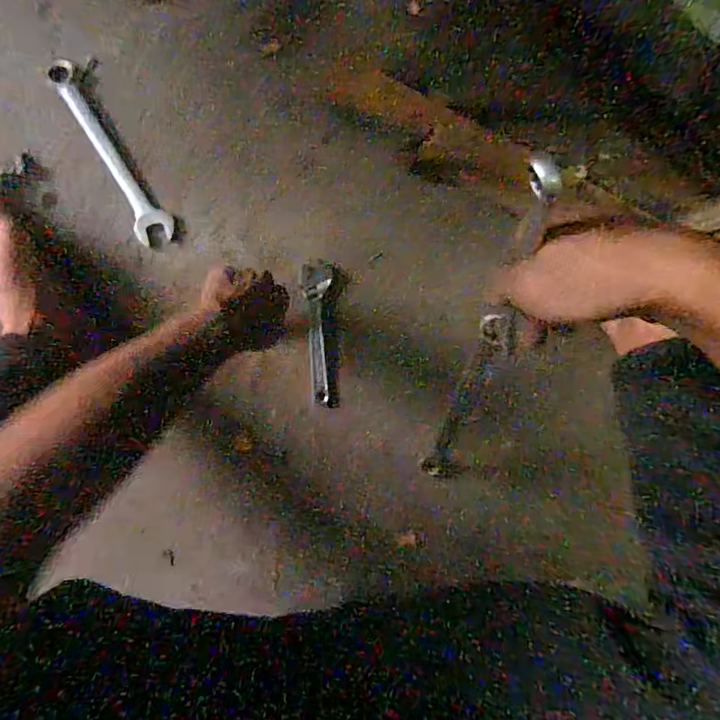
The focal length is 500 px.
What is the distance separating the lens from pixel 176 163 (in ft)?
1.713

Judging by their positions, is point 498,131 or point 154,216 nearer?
point 498,131

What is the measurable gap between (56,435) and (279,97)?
0.416 meters

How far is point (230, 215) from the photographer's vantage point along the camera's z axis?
53.3 centimetres

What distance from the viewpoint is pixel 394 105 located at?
479 mm

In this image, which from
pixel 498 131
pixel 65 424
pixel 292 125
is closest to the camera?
pixel 65 424

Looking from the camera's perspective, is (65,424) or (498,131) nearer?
(65,424)

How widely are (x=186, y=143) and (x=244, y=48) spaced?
0.117 m

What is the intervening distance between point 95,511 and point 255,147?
407mm

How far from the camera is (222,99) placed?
50.3 centimetres

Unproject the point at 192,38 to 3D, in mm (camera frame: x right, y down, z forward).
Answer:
(-177, -343, 483)

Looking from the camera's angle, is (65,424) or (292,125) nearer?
(65,424)

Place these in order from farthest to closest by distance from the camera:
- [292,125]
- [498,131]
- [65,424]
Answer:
1. [292,125]
2. [498,131]
3. [65,424]

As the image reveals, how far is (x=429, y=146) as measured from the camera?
0.485 metres

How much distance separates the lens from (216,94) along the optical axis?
1.649ft

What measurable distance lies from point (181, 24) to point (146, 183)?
171mm

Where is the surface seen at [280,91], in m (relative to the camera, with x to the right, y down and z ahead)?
(-0.084, -0.287, 0.499)

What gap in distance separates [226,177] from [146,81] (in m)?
0.137

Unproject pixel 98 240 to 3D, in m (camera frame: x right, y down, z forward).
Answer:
(-0.294, -0.135, 0.520)

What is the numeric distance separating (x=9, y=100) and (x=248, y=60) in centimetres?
28.5

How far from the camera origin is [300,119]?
1.651ft

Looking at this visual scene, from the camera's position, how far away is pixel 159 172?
1.726 feet

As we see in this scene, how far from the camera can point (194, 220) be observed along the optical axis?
0.532 meters
